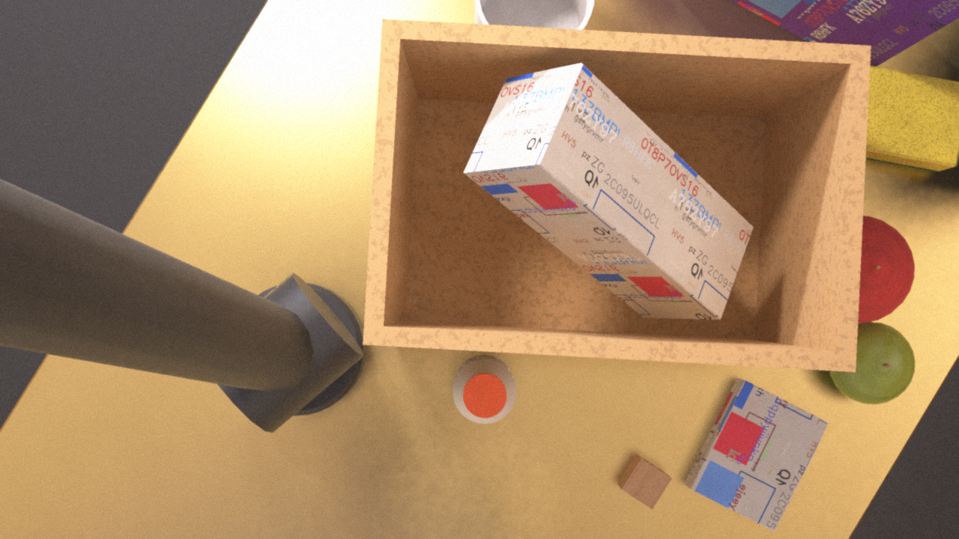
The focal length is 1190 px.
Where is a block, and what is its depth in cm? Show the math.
Pixel: (644, 481)
Opposite edges: (626, 470), (661, 493)
Size in pixels = sqrt((661 - 626)^2 + (493 - 470)^2) = 42 px
Physical size ≈ 3.2 cm
Distance = focal length * physical size / size in pixels = 1190 * 3.2 / 42 = 90.7 cm
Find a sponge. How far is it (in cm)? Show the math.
Pixel: (912, 120)
Opposite edges: (911, 166), (916, 74)
Size in pixels = sqrt((916 - 911)^2 + (166 - 74)^2) = 92 px
Physical size ≈ 7.1 cm
Distance = focal length * physical size / size in pixels = 1190 * 7.1 / 92 = 91.8 cm
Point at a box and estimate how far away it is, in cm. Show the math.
Pixel: (756, 454)
Opposite edges: (729, 508), (783, 400)
Size in pixels = sqrt((783 - 729)^2 + (508 - 400)^2) = 121 px
Physical size ≈ 9.2 cm
Distance = focal length * physical size / size in pixels = 1190 * 9.2 / 121 = 90.5 cm
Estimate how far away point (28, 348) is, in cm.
47.3
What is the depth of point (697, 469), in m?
0.923
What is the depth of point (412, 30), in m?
0.730
